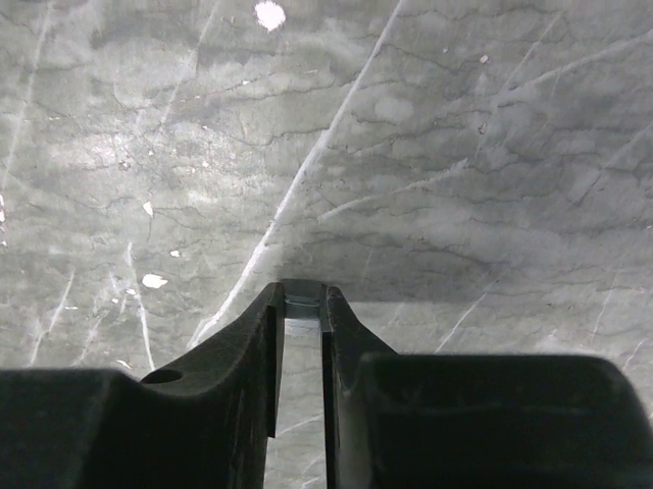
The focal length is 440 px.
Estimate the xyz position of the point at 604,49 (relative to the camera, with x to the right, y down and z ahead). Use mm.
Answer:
(70, -49, 111)

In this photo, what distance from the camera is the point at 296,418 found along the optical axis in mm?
192

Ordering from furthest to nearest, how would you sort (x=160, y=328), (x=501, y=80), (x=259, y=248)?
(x=160, y=328) > (x=259, y=248) > (x=501, y=80)

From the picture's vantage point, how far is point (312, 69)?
0.379 ft

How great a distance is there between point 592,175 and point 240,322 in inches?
4.27

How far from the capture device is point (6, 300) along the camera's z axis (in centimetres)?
16.0

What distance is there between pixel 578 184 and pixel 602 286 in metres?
0.042

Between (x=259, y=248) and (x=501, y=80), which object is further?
(x=259, y=248)

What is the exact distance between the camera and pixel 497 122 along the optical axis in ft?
0.400

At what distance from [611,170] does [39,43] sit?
0.162 metres

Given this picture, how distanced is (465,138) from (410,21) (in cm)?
3.5

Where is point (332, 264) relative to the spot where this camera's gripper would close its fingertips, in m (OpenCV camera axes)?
(0.009, -0.011, -0.001)

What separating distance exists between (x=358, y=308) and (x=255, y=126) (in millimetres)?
72

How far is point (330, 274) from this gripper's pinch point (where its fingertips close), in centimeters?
1.2

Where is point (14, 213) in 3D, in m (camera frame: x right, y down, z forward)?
(-0.101, -0.010, 0.141)

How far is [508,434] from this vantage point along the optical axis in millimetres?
31

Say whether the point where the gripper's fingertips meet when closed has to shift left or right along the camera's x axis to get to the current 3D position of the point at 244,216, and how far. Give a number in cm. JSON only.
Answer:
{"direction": "left", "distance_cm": 1.8}

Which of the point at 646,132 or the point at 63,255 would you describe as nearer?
the point at 646,132

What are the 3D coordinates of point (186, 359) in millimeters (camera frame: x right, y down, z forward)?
(-28, 23, 87)

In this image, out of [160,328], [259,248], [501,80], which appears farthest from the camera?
[160,328]

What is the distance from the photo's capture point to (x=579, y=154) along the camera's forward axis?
0.126m

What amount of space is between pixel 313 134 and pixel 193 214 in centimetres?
4.6

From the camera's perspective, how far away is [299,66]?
0.115m

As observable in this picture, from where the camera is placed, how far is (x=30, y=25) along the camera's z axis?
0.111m

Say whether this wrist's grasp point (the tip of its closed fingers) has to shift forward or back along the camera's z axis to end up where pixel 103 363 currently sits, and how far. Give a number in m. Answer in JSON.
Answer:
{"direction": "forward", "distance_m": 0.028}

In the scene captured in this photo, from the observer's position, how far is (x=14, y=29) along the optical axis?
0.112 meters

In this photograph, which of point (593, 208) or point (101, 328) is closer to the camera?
point (593, 208)
